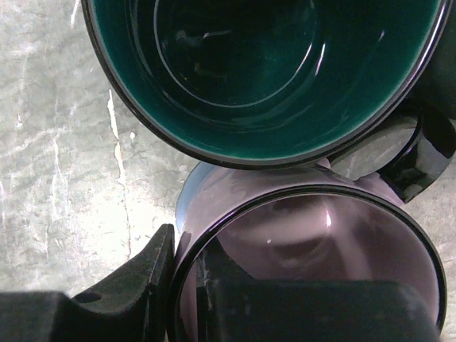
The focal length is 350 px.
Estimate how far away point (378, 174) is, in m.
0.109
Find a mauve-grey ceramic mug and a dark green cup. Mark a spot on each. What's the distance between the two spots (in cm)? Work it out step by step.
Mauve-grey ceramic mug: pixel (308, 226), depth ~ 17.6 cm
Dark green cup: pixel (264, 83), depth ~ 16.6 cm
Gap across the image ~ 7.4 cm
Depth gap = 17.6 - 16.6 = 1.0 cm
Straight-line distance = sqrt(gap across the image**2 + depth gap**2) = sqrt(7.4**2 + 1.0**2) = 7.5 cm
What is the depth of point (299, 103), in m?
0.151
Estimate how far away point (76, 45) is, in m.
0.168
